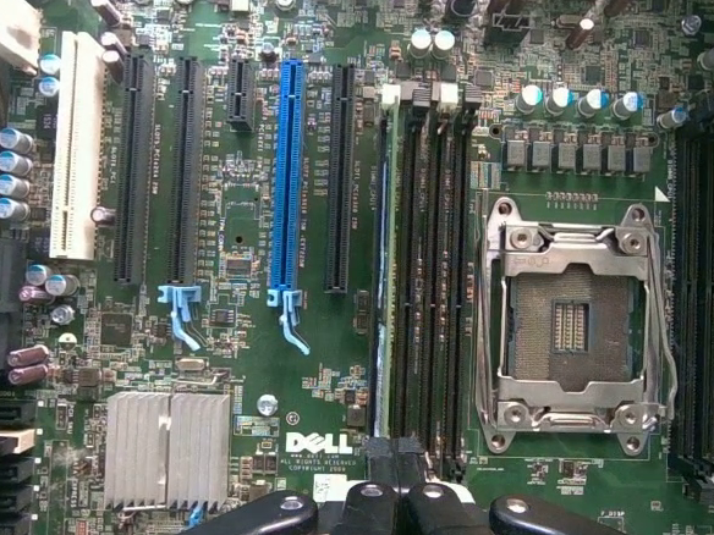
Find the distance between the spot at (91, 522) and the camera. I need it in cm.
It's roughly 19.1 cm from the lens.
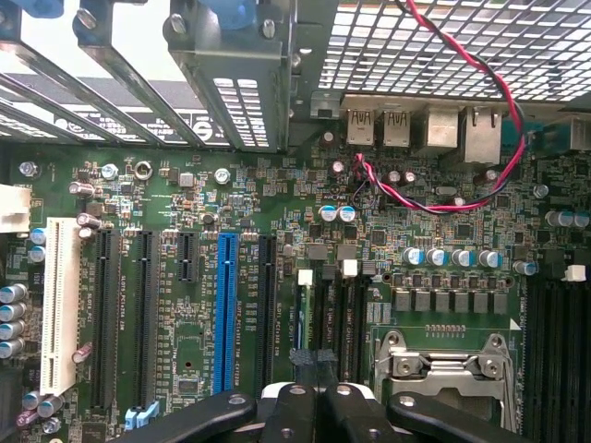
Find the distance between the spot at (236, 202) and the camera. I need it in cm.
It's roughly 19.3 cm from the lens.
